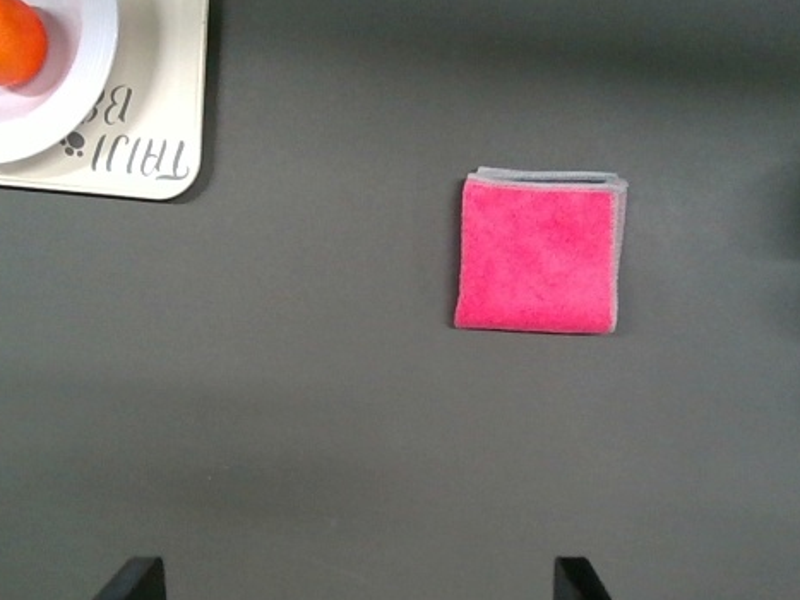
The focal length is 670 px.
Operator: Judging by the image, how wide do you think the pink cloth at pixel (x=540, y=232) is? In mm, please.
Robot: About 119 mm
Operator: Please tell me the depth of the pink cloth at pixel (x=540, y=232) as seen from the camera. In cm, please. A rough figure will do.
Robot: About 50 cm
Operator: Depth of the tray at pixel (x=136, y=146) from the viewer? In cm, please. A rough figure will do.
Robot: About 52 cm
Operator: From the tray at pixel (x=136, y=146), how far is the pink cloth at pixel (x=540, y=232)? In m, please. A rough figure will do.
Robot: About 0.32 m
